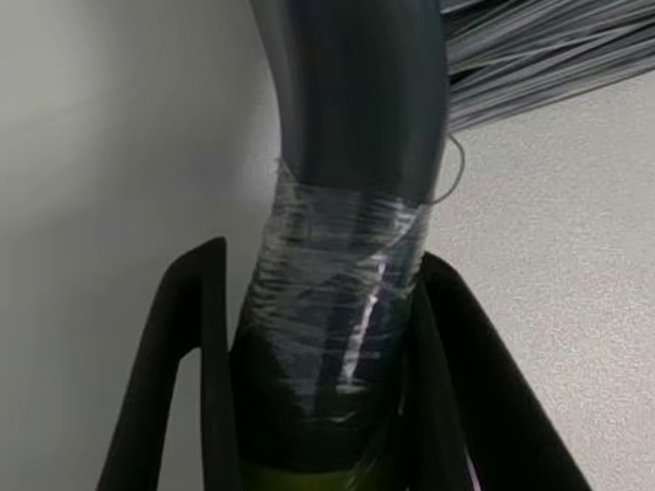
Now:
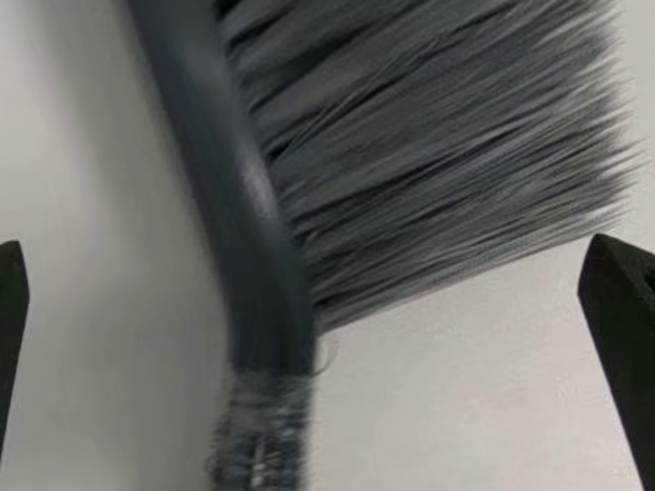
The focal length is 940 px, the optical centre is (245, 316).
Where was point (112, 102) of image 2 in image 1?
out of view
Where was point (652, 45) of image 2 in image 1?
out of view
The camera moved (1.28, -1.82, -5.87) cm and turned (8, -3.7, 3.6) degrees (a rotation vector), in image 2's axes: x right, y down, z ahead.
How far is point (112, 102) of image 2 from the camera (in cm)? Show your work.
Same point in image 1: out of view, so can't triangulate
Estimated depth: about 19.9 cm
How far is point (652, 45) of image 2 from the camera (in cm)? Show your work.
Same point in image 1: out of view, so can't triangulate
Estimated depth: about 20.5 cm
